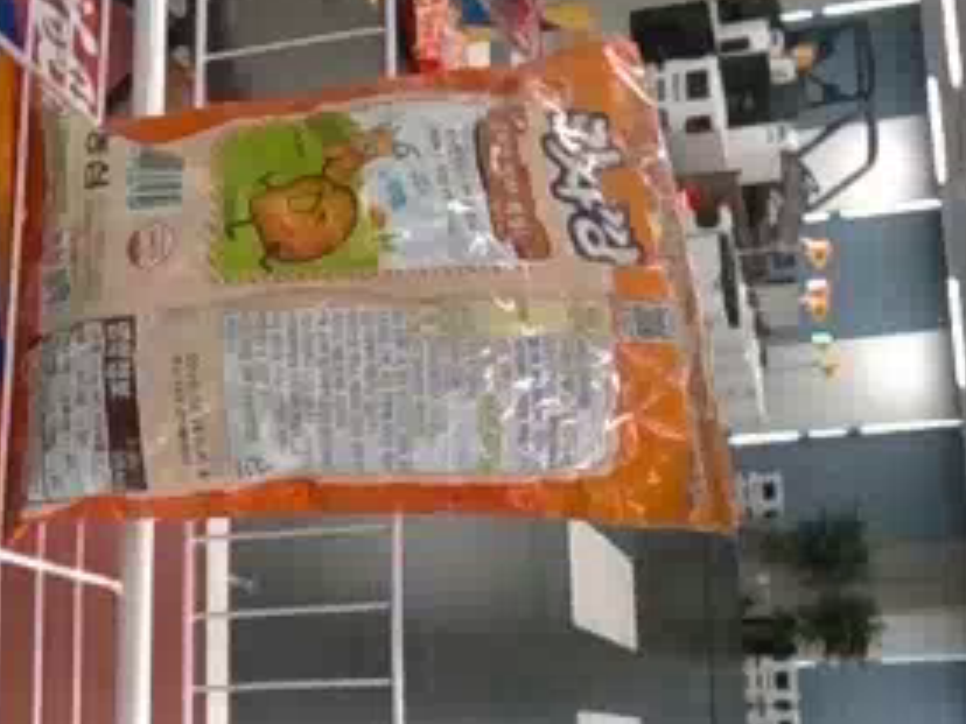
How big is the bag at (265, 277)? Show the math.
True span: about 20.3 cm
Endpoints: (34, 275), (689, 282)
Apparent span = sqrt((689 - 34)^2 + (282 - 275)^2) = 655 px
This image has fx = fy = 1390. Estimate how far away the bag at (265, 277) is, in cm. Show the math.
Distance = focal length * true span / apparent span = 1390 * 20.3 / 655 = 43.1 cm
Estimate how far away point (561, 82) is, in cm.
44.8
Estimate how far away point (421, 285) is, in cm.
41.0
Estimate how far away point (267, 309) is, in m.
0.40
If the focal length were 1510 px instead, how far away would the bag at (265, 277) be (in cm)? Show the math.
Distance = focal length * true span / apparent span = 1510 * 20.3 / 655 = 46.8 cm
